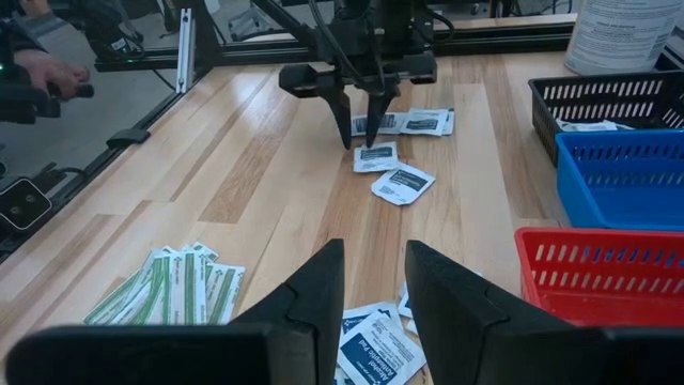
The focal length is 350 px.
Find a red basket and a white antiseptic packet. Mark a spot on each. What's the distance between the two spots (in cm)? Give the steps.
Red basket: pixel (602, 274), depth ~ 23.4 cm
White antiseptic packet: pixel (376, 159), depth ~ 39.8 cm
Offset across the image ~ 16.6 cm
Depth offset = 39.8 - 23.4 = 16.4 cm
Distance = sqrt(offset across the image**2 + depth offset**2) = sqrt(16.6**2 + 16.4**2) = 23.3 cm
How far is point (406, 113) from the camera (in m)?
0.462
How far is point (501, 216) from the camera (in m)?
0.314
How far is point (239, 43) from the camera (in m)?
0.691
